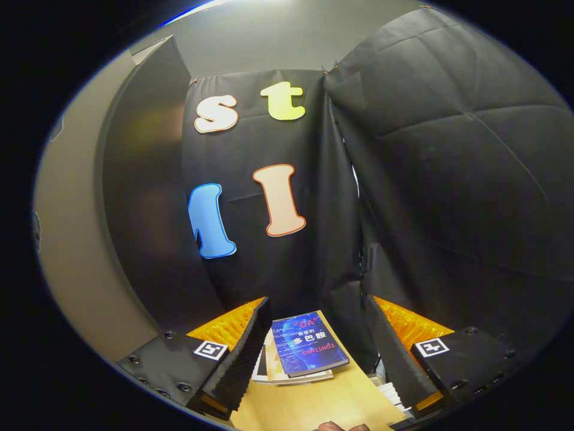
distance from camera to the spot at 166,154, in millimetres? Answer: 364 mm
Is the separation between the spot at 198,290 and the camera under 190 mm? True or false? Answer: False
Please tell me the depth of the spot at 301,139 as seen from the camera. Report lengths in millimetres. Answer: 771 mm
Estimate depth: the spot at 286,143. Report lengths in millimetres. Answer: 759 mm
In this picture, how far from the camera is the spot at 419,290, in millimetres? Answer: 467 mm
From this vantage point, how far off is the spot at 394,100, in millimetres? Answer: 388 mm
